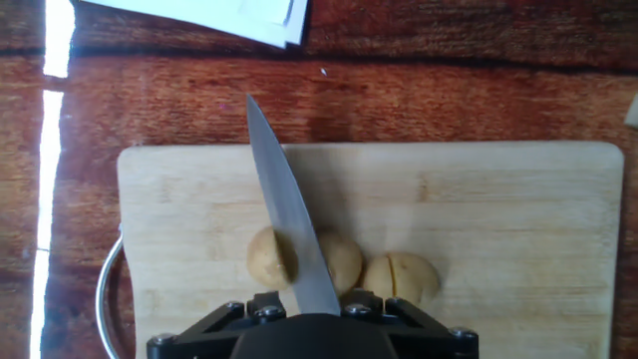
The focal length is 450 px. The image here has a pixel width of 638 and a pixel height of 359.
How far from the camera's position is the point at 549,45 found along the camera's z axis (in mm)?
305

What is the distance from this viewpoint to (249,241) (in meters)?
0.306

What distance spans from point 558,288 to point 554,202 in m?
0.059

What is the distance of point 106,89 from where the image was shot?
0.312m

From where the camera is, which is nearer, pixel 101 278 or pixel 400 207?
pixel 400 207

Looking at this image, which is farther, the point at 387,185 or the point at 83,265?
the point at 83,265

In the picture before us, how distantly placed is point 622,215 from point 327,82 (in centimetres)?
22.8

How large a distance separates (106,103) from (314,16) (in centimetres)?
15.6

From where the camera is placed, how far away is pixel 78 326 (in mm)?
334

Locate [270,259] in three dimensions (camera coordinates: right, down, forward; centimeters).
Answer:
(-3.2, 5.3, 28.3)

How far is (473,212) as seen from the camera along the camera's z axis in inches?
11.86

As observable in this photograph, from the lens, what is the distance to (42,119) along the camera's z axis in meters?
0.315

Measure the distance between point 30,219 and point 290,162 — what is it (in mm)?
194

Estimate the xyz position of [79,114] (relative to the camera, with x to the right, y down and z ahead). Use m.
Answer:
(-0.169, -0.043, 0.315)

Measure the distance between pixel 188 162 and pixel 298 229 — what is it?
0.088m

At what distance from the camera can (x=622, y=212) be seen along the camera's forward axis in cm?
31.8

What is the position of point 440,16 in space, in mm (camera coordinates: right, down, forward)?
(79, -107, 304)

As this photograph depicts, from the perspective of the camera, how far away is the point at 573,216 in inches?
11.84

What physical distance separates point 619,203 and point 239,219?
0.253 m

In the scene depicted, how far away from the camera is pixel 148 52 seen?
30.9cm
